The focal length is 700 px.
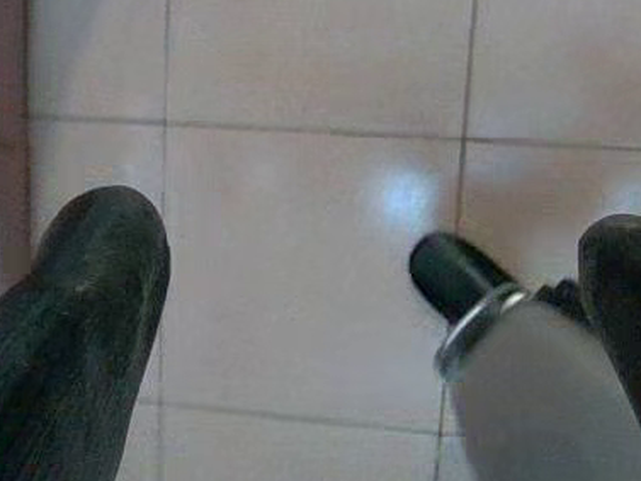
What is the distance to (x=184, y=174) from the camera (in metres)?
0.668

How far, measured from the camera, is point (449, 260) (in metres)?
0.602

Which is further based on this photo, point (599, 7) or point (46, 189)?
point (46, 189)

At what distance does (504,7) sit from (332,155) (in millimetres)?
202

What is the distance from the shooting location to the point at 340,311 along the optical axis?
66.7 cm

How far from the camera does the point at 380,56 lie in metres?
0.616

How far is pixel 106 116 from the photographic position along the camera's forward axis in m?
0.669

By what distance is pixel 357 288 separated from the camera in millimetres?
660

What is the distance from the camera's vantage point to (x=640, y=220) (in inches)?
3.81

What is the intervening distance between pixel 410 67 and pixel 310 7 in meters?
0.107

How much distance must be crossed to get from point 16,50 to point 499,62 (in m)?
0.429

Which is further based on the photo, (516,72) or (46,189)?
(46,189)

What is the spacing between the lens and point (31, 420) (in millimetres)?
62

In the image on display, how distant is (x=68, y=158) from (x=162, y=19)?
0.168 meters

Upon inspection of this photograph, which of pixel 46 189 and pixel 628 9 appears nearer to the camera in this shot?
pixel 628 9

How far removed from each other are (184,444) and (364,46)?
44.2 centimetres

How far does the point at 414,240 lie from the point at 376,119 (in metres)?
0.118

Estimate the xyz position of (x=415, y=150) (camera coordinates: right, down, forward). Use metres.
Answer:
(0.088, -0.083, 0.627)

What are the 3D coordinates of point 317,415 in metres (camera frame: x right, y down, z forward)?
(-0.003, 0.175, 0.690)

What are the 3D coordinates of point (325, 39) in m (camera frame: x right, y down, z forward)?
(0.005, -0.184, 0.622)

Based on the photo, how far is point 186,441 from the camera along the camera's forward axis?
2.371 feet
